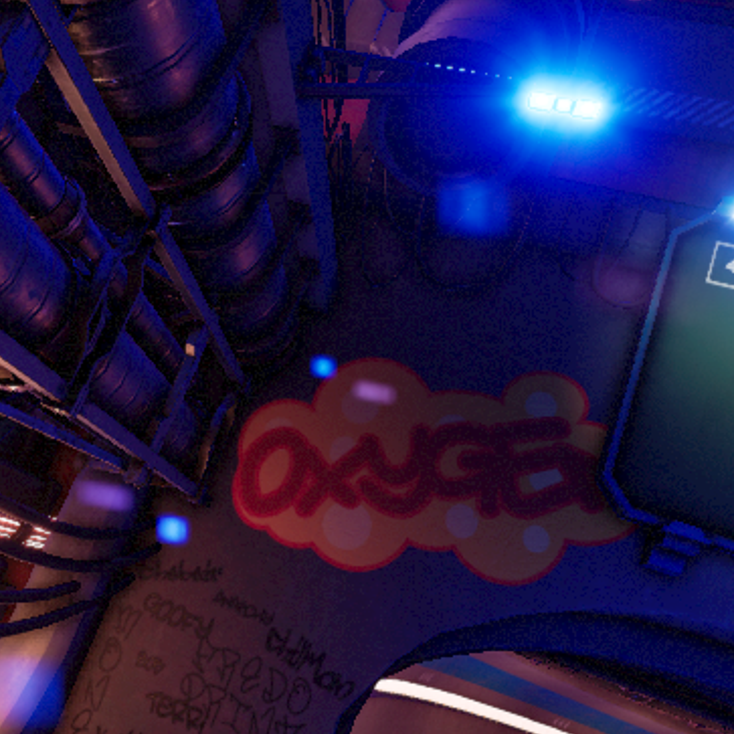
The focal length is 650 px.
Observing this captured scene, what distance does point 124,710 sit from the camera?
33.5 ft

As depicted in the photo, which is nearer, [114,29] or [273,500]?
[114,29]

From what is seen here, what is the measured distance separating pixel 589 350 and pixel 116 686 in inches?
412

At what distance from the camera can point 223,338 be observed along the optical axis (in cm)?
993

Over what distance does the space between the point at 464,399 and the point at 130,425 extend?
6.32 m

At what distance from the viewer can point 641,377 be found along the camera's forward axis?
466 inches

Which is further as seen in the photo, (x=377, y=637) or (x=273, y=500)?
(x=273, y=500)

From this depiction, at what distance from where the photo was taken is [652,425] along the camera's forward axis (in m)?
11.5

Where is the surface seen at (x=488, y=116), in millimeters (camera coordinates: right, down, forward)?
(1674, -3641, 10514)

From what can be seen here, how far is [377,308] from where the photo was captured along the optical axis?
1313cm

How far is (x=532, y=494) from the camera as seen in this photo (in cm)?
1172

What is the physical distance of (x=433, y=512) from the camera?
11.6m

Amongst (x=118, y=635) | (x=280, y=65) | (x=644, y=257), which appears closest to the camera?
(x=280, y=65)

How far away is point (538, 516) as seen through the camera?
1157 cm

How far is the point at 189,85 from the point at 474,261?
8.18 metres

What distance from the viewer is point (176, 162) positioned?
22.4 ft

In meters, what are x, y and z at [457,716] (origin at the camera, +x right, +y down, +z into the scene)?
(4.42, 17.55, 31.80)

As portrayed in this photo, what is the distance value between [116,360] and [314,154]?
3.99m

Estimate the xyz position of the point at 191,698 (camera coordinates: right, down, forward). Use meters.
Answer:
(-3.04, 5.76, 10.33)

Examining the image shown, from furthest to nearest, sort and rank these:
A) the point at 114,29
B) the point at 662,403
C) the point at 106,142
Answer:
the point at 662,403, the point at 106,142, the point at 114,29

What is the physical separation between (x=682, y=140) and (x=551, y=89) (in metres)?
10.8

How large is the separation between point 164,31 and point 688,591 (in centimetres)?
1092

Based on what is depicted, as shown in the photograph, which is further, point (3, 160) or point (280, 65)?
point (280, 65)
